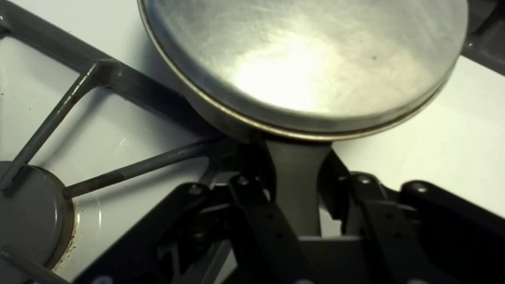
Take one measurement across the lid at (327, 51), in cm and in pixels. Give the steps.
Physical size ≈ 13.4 cm
Opposite edges: (162, 51), (459, 51)
Size in pixels = 459 - 162 = 297 px
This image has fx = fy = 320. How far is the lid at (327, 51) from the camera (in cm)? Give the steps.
Depth = focal length × physical size / size in pixels = 320 × 13.4 / 297 = 14.4 cm
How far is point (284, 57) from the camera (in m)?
0.14
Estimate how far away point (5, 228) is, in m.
0.19
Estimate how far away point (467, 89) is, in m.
0.25
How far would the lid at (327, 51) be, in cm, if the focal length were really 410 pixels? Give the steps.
Depth = focal length × physical size / size in pixels = 410 × 13.4 / 297 = 18.5 cm
